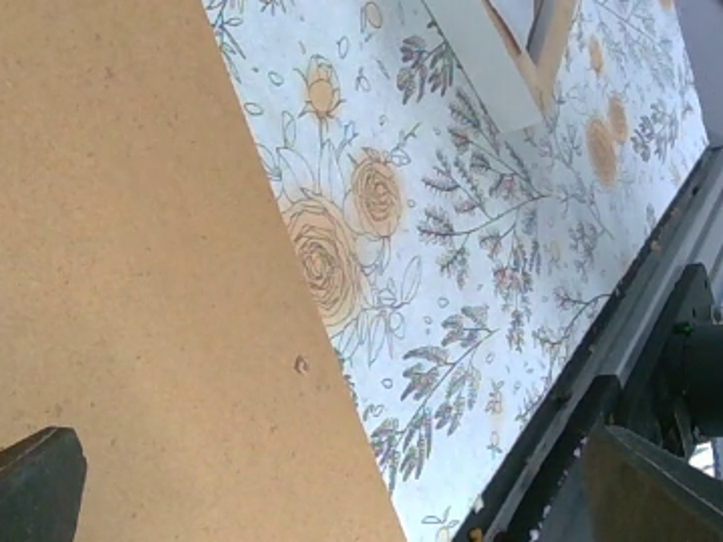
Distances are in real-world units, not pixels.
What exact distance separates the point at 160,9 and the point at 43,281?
0.252ft

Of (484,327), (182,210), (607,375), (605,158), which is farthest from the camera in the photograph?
(605,158)

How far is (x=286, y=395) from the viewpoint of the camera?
0.229m

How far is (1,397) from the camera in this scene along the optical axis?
165mm

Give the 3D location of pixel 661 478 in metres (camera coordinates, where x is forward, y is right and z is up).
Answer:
(0.115, 0.040, -0.028)

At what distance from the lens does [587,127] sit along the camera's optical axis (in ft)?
1.491

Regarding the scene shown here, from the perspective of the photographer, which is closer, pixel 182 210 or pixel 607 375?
pixel 182 210

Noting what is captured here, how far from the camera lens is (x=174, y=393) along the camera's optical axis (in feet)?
0.653

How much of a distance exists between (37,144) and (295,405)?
94 mm

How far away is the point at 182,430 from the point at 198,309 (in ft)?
0.098

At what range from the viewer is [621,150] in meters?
0.494

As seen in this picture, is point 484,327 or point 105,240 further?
point 484,327

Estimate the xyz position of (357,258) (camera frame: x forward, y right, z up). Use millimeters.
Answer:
(270, -1, 3)

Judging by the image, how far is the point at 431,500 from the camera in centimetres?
28.2

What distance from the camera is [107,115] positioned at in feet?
0.646

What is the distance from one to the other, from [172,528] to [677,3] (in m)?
0.642

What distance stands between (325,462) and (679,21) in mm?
593

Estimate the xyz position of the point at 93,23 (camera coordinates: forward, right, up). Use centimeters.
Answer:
(19.8, -6.1, 5.6)

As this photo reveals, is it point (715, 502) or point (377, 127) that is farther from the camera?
point (377, 127)

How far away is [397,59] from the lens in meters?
0.308

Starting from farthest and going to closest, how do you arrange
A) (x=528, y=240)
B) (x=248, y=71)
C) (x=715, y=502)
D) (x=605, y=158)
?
1. (x=605, y=158)
2. (x=528, y=240)
3. (x=248, y=71)
4. (x=715, y=502)

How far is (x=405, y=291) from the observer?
0.951 ft

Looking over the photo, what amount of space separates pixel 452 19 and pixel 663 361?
0.763ft
